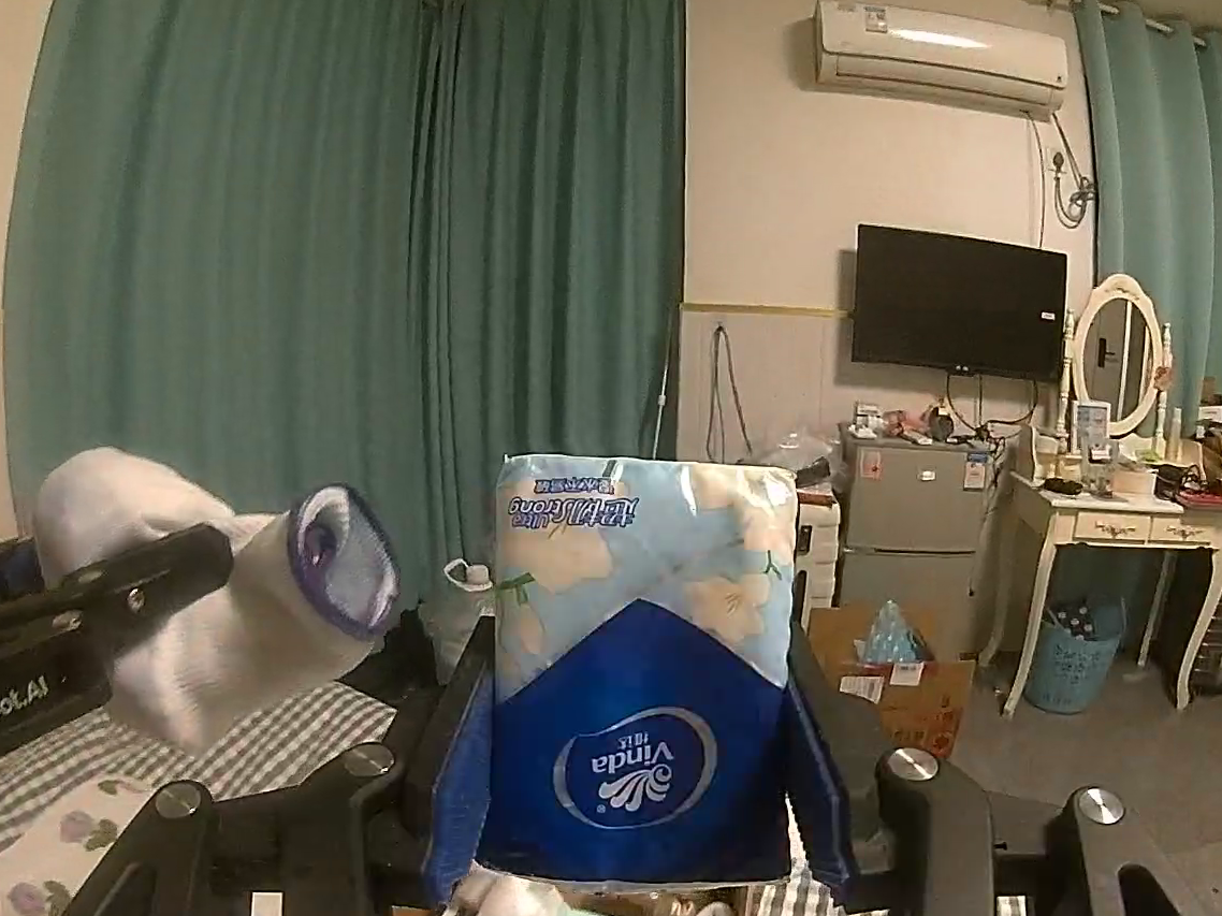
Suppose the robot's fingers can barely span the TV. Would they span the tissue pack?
Yes.
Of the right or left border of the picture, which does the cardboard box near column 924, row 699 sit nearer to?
Right.
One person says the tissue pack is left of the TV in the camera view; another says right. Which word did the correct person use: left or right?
Left.
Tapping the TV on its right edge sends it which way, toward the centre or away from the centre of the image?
Toward the centre.
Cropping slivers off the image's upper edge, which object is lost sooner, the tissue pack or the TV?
The TV.
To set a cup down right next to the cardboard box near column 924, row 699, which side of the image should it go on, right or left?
Right.
